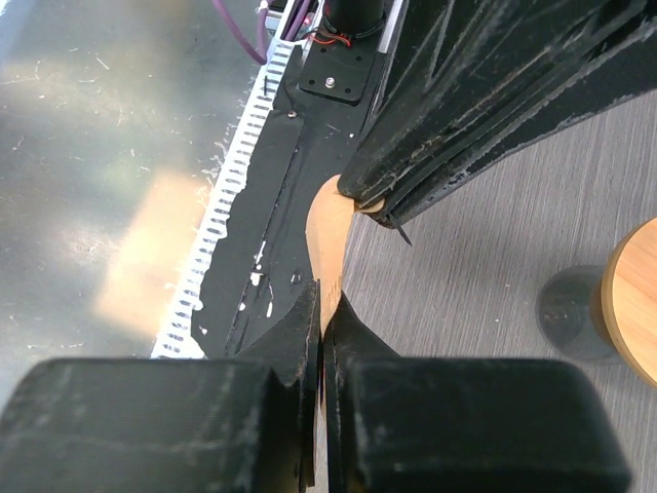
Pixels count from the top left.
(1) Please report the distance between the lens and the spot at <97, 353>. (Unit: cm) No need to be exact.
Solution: 39cm
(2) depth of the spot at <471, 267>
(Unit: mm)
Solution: 380mm
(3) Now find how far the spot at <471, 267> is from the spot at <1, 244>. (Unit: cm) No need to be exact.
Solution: 48cm
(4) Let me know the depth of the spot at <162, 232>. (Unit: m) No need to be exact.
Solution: 0.41m
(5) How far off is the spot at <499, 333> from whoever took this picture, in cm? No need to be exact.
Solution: 37cm
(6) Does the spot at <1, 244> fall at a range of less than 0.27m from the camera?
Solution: No
